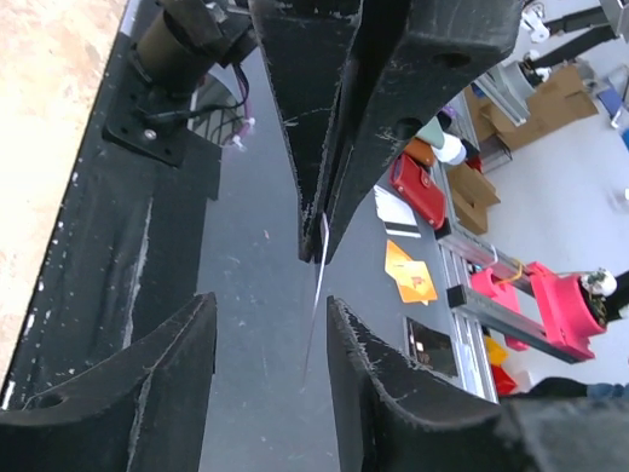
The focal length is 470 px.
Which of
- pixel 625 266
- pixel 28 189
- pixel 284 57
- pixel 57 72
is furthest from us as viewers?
pixel 625 266

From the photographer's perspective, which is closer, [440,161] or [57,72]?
[57,72]

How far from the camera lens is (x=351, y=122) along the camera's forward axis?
0.132m

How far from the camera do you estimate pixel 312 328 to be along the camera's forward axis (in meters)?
0.431

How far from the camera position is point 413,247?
659 mm

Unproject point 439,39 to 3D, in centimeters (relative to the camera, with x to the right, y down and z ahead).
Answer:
(2.4, -3.7, 8.9)

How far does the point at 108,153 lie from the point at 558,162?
281.1 cm

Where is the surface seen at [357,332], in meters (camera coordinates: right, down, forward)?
(0.010, 0.022, 0.110)

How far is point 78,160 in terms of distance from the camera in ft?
1.147

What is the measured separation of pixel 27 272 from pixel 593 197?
2.765m

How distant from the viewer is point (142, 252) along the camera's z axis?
35.1cm

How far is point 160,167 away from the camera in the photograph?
1.301 ft

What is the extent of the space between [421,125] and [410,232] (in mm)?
554

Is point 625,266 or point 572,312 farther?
point 625,266

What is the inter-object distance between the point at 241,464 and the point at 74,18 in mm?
397

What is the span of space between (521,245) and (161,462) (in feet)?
9.409

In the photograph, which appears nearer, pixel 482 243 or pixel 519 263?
pixel 482 243

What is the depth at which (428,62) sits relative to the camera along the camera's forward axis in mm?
98

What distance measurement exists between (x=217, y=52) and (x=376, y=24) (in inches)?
11.87

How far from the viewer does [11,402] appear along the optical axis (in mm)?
257

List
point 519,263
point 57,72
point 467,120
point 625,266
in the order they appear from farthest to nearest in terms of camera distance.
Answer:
point 625,266
point 467,120
point 519,263
point 57,72

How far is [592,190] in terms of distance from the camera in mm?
2522

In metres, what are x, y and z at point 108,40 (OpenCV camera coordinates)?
(-0.191, -0.181, 0.422)
